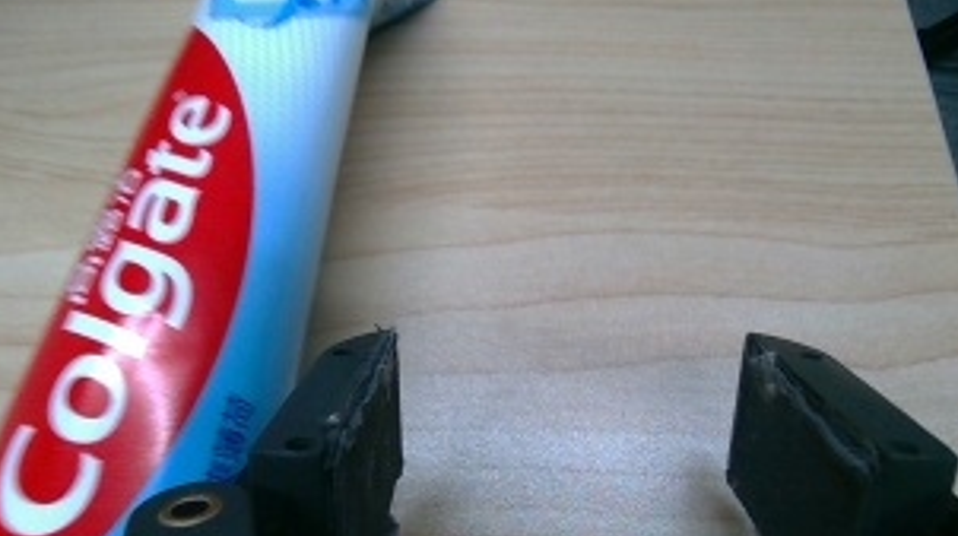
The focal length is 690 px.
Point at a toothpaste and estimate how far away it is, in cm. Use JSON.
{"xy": [157, 385], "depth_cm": 8.6}
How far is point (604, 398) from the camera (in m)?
0.123
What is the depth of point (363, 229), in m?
0.144
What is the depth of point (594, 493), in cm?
11.4
